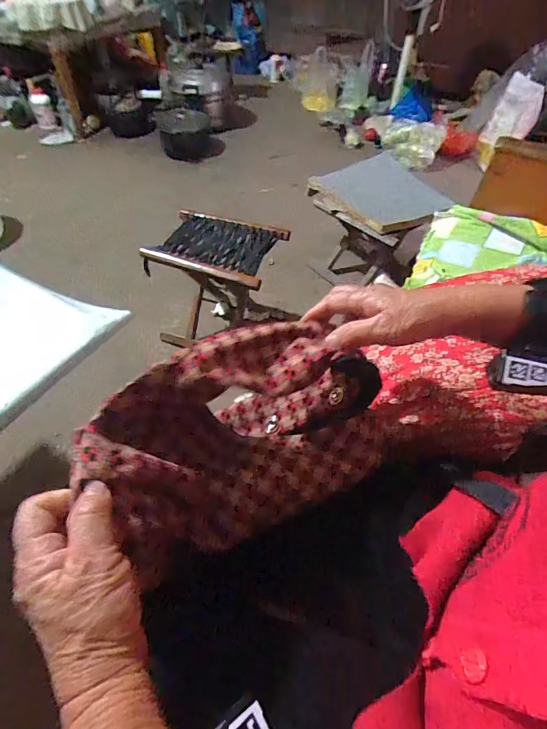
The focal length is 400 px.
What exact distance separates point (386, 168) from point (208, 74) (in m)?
1.046

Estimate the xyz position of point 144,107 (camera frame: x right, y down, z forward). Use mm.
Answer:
(-583, -1166, 1817)

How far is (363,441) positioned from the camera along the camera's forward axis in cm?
40.8

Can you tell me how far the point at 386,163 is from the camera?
4.370ft

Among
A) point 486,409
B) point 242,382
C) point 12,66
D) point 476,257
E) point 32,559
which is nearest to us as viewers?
point 32,559

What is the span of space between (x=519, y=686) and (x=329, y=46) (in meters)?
2.806

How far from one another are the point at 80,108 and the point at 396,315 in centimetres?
244.4

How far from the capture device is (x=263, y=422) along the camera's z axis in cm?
44.5

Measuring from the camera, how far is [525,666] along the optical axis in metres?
0.196

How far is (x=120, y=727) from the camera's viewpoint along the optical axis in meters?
0.190

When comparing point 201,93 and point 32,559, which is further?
point 201,93

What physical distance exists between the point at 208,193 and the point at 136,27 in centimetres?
73.0

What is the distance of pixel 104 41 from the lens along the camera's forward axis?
1856mm

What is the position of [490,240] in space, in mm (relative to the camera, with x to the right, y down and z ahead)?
(455, -261, 839)

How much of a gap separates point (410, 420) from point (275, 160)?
1.859 meters

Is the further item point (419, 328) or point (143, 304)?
point (143, 304)

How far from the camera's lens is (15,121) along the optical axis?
203.5cm

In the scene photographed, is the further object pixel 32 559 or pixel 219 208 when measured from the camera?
pixel 219 208

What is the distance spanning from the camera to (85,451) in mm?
277

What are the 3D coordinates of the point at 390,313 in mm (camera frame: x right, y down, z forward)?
(105, -46, 359)

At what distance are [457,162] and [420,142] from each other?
0.404m

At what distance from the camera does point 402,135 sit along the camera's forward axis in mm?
1950

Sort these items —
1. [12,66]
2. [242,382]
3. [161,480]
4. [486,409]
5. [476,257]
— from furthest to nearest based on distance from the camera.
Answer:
1. [12,66]
2. [476,257]
3. [486,409]
4. [242,382]
5. [161,480]
